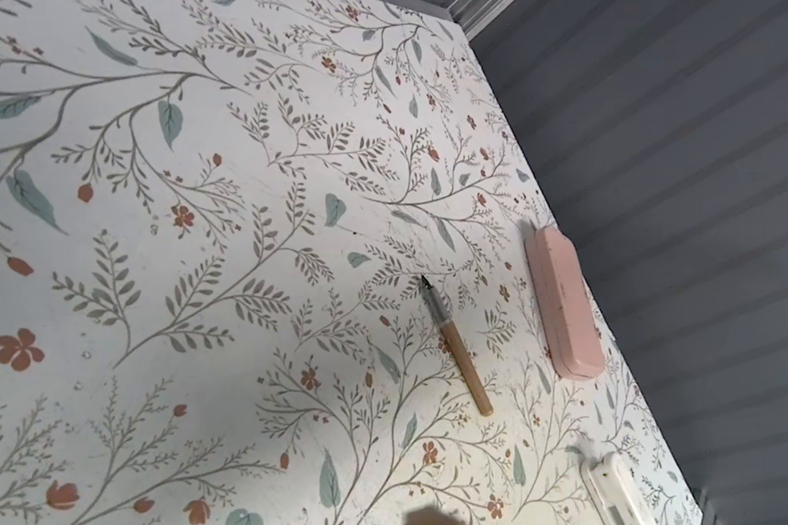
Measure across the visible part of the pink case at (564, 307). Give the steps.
Physical size ≈ 16.4 cm
Edge pixels: (544, 229), (583, 380)
Size in pixels = sqrt((583 - 544)^2 + (380 - 229)^2) = 156 px
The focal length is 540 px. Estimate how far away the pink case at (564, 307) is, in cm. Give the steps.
Distance from the camera = focal length * physical size / size in pixels = 540 * 16.4 / 156 = 56.8 cm
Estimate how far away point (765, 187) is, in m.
0.640
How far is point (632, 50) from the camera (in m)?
0.674
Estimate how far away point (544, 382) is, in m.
0.540
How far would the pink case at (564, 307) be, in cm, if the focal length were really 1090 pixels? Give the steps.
Distance from the camera = focal length * physical size / size in pixels = 1090 * 16.4 / 156 = 114.6 cm
